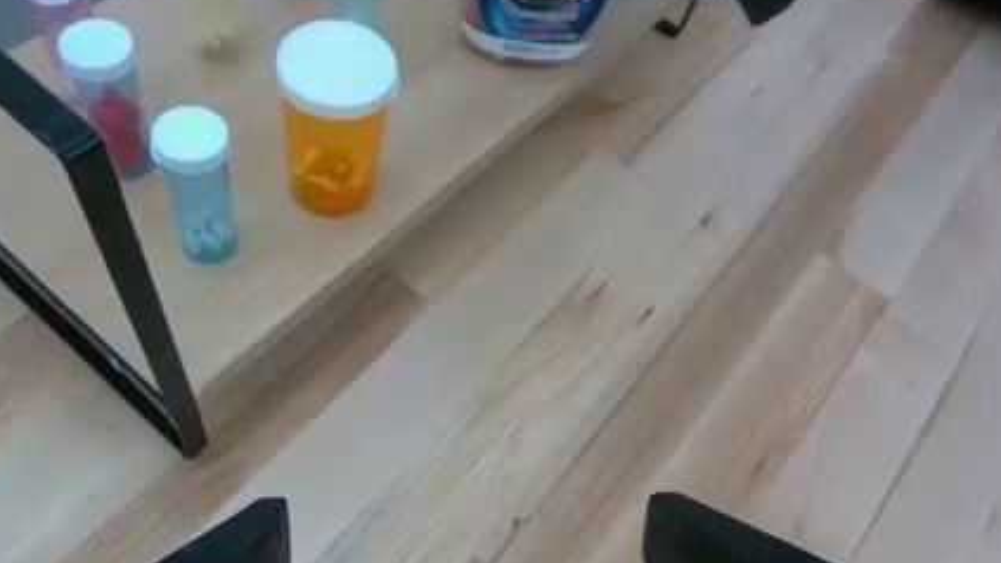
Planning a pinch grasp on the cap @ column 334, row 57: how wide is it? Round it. 4 cm
